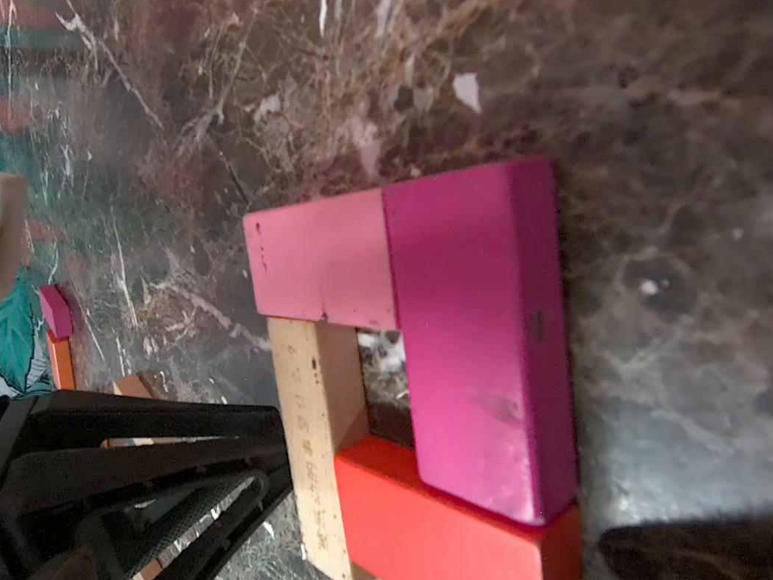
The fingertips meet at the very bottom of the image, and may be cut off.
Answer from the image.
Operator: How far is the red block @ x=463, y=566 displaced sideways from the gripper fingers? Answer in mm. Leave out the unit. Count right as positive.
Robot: 26
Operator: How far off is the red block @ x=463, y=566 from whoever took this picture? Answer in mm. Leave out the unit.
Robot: 104
